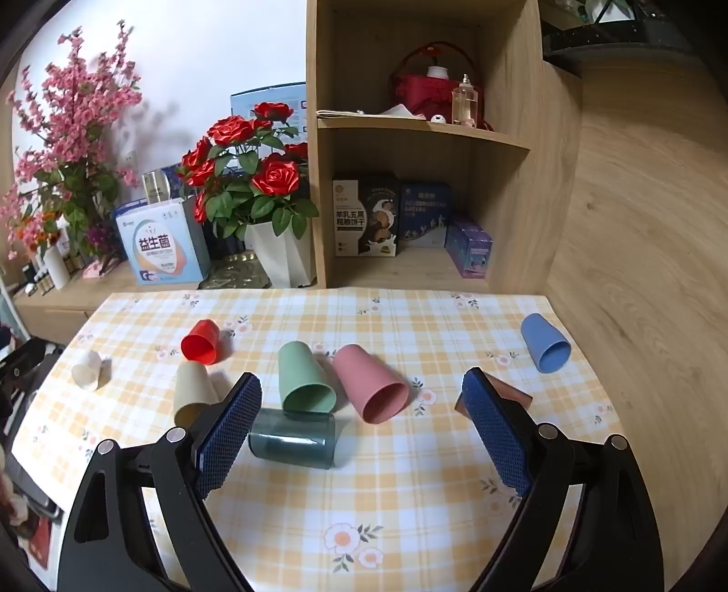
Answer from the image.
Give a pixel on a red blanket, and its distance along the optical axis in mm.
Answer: I don't see the red blanket anywhere in the frame.
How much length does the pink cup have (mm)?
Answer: 120 millimetres
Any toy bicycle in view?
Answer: no
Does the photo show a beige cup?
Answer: yes
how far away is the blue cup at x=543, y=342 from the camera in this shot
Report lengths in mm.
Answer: 400 millimetres
